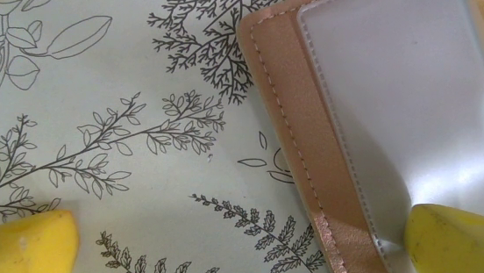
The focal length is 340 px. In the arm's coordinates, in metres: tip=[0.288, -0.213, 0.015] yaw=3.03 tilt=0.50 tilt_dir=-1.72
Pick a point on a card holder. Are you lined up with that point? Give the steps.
Card holder: pixel (380, 67)
Going straight down, the gripper lands at: (242, 221)
Gap right in the image ~ 0.039 m
Gap up in the image ~ 0.043 m
Image right, in the arm's axes = (cos(yaw), sin(yaw)) = (cos(3.03), sin(3.03)) = (-0.994, 0.111)
Image up, in the arm's axes = (-sin(yaw), cos(yaw)) = (-0.111, -0.994)
Move = gap right * image right + gap up * image up = 0.039 * (-0.994, 0.111) + 0.043 * (-0.111, -0.994) = (-0.044, -0.038) m
Target = tip + move = (0.288, -0.213) + (-0.044, -0.038) = (0.244, -0.251) m
Distance to move = sqrt((-0.044)**2 + (-0.038)**2) = 0.058 m
Lined up (within 0.02 m)? 0.058 >= 0.02, so no
